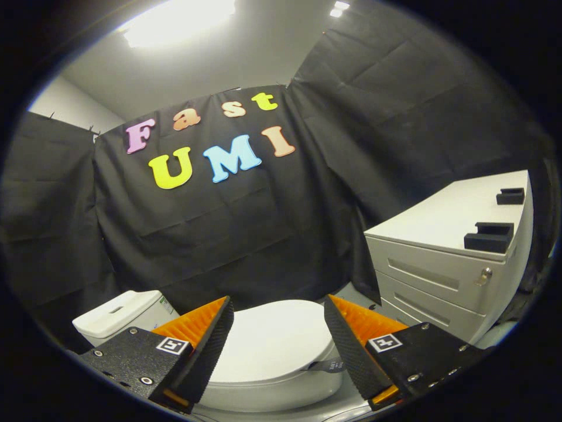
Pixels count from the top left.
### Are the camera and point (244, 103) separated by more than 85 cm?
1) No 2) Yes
2

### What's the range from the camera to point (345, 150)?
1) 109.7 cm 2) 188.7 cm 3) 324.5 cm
1

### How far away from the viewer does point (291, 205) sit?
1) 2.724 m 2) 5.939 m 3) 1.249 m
3

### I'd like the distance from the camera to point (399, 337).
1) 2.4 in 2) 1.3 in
1

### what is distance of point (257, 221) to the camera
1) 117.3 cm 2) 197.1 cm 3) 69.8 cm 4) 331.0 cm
1

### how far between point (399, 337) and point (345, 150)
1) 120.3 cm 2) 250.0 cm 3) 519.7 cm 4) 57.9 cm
1

